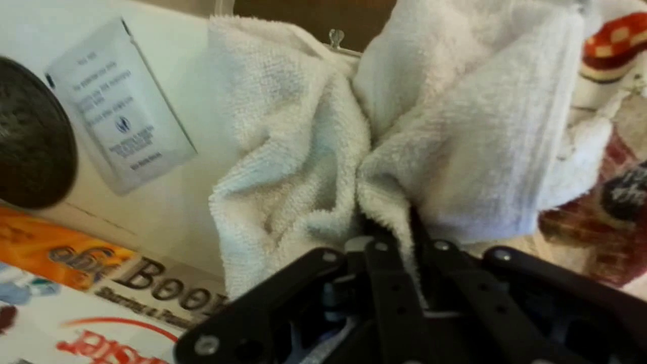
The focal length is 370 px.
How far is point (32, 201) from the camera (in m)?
0.237
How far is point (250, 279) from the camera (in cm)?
15.4
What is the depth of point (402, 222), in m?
0.138
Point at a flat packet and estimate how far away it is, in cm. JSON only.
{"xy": [124, 111], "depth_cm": 20.4}
